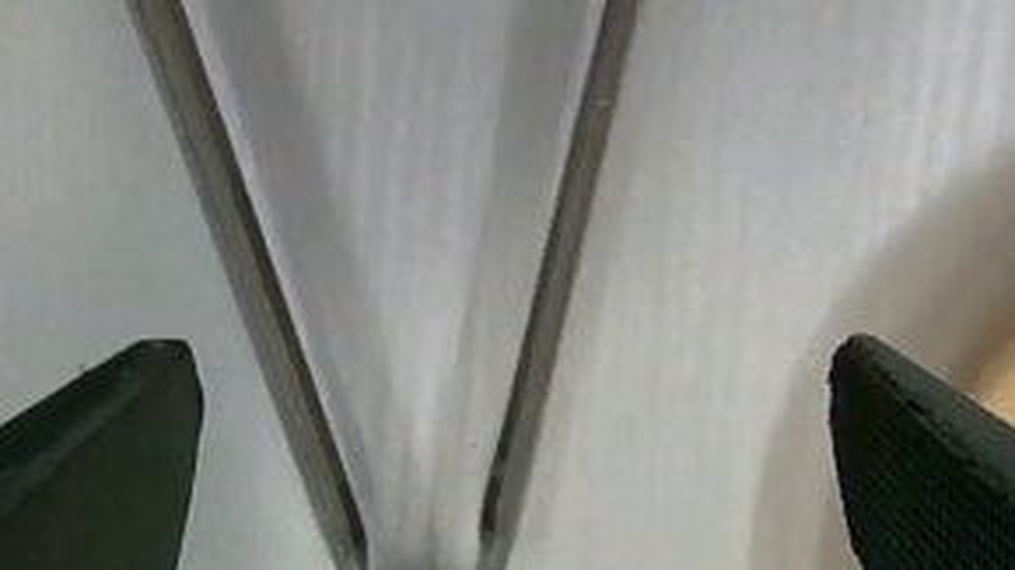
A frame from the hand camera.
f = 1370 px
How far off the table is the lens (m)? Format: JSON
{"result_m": 0.22}
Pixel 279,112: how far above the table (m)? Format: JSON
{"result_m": 0.00}
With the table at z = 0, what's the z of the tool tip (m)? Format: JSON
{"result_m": 0.08}
